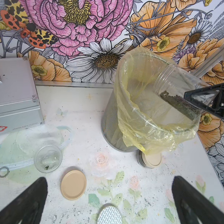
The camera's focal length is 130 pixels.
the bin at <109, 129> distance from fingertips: 38.1 cm.
